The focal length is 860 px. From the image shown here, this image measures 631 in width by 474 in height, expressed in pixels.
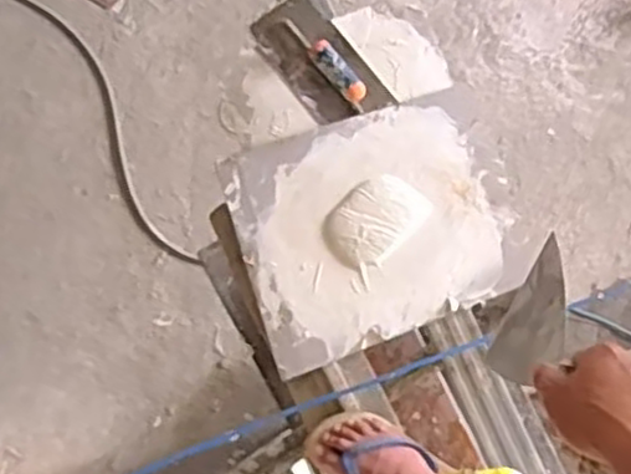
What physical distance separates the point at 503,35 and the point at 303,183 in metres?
1.654

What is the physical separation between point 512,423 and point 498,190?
1.248 feet

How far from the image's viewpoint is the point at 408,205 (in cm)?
141.0

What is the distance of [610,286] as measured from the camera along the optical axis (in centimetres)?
258.2

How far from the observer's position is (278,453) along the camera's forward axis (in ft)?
4.716

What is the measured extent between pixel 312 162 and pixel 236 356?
1362 millimetres

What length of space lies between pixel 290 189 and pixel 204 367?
1.378 meters

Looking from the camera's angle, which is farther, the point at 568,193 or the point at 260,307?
the point at 568,193

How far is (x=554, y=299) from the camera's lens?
27.42 inches

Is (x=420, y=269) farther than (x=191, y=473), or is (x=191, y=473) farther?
(x=191, y=473)

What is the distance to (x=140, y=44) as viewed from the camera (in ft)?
9.349

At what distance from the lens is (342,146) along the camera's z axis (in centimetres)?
141.8

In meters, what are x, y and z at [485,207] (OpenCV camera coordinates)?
(0.279, -0.049, 1.408)

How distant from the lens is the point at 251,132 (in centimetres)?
145.0

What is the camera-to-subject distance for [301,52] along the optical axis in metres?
1.474

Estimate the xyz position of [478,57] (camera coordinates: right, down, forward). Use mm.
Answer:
(537, -589, 2804)

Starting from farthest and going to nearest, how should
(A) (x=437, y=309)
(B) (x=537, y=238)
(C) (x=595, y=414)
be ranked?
1. (B) (x=537, y=238)
2. (A) (x=437, y=309)
3. (C) (x=595, y=414)

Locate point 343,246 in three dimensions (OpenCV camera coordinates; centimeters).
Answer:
(4.6, 1.6, 140.0)

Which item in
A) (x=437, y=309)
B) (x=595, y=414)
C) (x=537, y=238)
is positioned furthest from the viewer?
(x=537, y=238)

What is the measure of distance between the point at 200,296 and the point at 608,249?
4.130ft

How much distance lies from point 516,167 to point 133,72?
1.276 metres

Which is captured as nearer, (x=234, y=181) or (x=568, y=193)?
(x=234, y=181)

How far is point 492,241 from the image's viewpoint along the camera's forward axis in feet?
4.586
